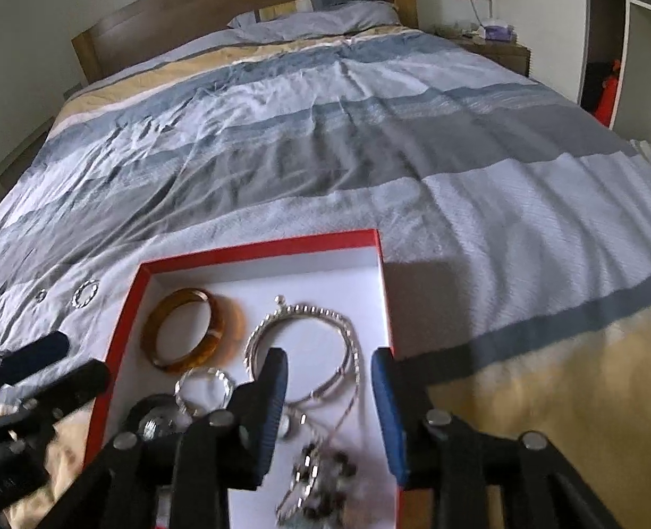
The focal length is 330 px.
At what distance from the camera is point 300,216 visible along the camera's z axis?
301 millimetres

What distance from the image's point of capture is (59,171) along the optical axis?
668 mm

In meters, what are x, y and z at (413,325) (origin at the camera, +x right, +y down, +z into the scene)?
(0.059, 0.041, 0.213)

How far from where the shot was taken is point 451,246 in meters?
0.248

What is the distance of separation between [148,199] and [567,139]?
0.580 meters

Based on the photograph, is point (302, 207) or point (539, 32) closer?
point (302, 207)

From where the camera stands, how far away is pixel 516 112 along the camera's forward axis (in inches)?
15.23

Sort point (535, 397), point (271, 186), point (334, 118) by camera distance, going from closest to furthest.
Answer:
point (535, 397)
point (271, 186)
point (334, 118)

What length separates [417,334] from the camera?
20.8 centimetres

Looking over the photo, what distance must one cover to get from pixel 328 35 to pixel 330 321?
129.9cm

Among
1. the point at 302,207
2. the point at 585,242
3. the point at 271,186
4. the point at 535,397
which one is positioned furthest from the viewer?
the point at 271,186

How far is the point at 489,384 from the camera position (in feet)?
0.558

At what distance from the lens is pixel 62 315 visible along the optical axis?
0.286m

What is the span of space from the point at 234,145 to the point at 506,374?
1.481 ft

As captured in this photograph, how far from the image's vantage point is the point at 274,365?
11.1 cm

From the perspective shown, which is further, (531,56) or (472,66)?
(531,56)

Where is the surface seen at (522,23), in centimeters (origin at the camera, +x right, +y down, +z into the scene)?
(98.2, -122.4, 107.8)

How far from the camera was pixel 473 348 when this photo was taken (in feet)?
0.622

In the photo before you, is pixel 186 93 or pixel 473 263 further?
pixel 186 93

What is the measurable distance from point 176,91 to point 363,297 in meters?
1.006

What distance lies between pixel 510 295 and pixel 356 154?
9.46 inches

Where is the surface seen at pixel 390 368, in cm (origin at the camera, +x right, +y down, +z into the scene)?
(2.2, 3.4, 10.2)

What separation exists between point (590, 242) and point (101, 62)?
2148mm
